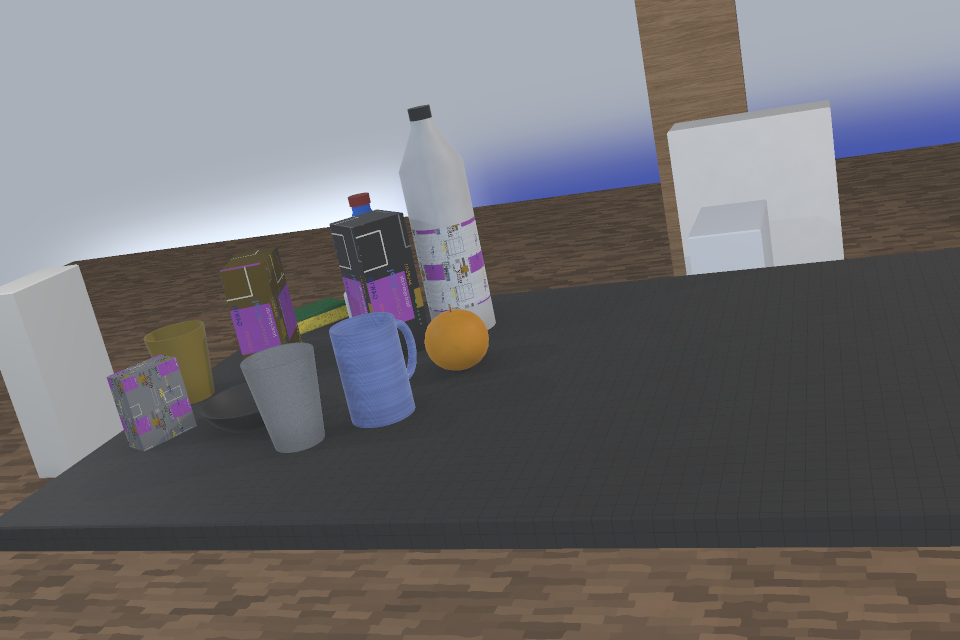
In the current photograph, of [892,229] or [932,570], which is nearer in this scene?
[932,570]

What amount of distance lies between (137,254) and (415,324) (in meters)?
6.053

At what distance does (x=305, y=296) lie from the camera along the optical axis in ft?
15.514

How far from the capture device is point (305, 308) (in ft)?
5.133

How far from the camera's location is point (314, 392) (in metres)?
1.074

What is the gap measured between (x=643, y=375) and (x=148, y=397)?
580mm

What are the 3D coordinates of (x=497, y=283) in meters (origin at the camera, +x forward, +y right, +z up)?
(4.263, 0.076, 0.158)

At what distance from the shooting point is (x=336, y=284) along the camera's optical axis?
4.839 m

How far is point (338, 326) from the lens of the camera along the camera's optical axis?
112.1 cm

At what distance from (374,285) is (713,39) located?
100.11 inches

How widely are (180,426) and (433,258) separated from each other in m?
0.388

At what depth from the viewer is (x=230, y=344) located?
4.174 metres

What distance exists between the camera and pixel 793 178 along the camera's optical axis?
2.755m

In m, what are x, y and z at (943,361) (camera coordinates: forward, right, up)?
(0.971, 0.457, -0.041)

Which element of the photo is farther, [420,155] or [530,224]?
[530,224]

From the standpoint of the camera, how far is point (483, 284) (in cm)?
134.8

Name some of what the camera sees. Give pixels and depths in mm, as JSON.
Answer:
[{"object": "sponge", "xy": [320, 314], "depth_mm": 1537}, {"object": "cup", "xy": [186, 355], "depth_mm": 1282}]

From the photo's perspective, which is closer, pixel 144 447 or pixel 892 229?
pixel 144 447
